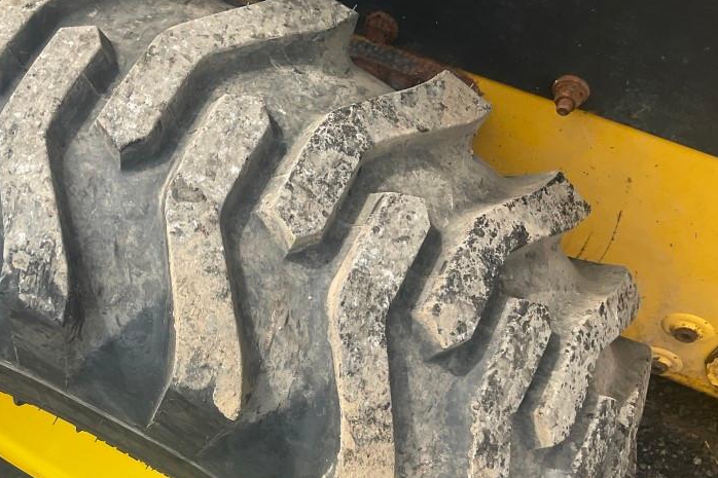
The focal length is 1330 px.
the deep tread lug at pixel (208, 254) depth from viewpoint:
36.9 inches
